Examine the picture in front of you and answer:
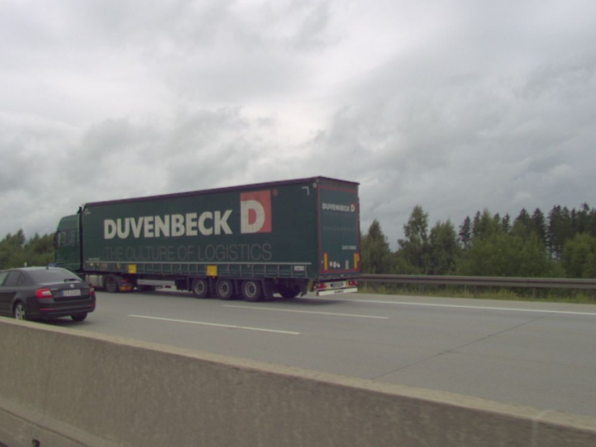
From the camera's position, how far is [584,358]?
361 inches

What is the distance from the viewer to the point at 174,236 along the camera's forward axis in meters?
21.6

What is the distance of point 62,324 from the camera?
11.8m

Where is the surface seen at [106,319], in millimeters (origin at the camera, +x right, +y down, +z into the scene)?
(-3985, 1937, 11253)

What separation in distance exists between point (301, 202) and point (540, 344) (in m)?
9.15

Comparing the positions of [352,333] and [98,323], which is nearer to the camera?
[98,323]

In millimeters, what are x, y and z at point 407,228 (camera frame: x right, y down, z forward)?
(3536, 157, 18545)

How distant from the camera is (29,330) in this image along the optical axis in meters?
12.9

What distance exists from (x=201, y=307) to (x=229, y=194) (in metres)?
4.25

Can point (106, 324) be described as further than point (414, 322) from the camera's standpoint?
No

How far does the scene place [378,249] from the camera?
17051 mm

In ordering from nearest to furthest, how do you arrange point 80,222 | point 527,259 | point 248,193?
point 248,193
point 80,222
point 527,259

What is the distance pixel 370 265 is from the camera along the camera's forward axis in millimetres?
16475

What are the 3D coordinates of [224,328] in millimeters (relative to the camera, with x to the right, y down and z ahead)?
(-1735, 2399, 12928)

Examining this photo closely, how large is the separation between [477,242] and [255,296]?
29741 millimetres

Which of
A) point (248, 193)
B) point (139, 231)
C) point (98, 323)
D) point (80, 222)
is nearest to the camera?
point (98, 323)

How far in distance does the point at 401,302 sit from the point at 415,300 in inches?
24.1

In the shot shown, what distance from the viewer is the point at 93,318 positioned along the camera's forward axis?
1123cm

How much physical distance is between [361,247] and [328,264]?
126 centimetres

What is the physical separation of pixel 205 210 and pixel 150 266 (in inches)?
146

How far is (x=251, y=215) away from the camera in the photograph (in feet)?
63.3

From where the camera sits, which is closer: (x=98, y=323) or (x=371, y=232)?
(x=98, y=323)

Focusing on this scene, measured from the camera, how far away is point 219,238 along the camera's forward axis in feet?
66.4
